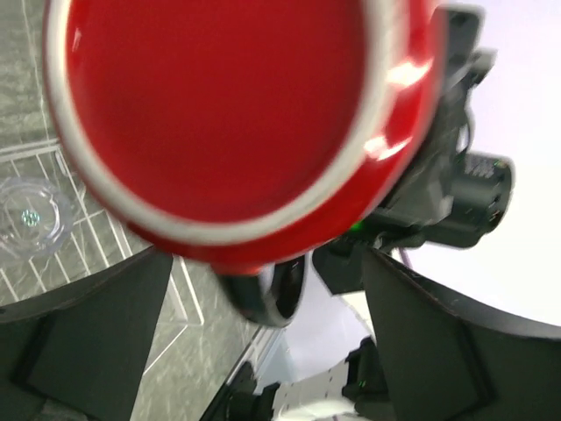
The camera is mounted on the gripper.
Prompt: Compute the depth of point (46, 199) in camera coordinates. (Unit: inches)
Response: It's about 11 inches away.

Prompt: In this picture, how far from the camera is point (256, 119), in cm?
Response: Estimated at 6 centimetres.

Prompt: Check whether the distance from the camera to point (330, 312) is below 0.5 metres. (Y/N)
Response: N

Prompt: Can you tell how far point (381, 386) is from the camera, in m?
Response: 0.42 metres or so.

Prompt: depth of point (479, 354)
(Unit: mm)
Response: It's 62 millimetres away.

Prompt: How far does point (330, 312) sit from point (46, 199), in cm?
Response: Approximately 73 centimetres.

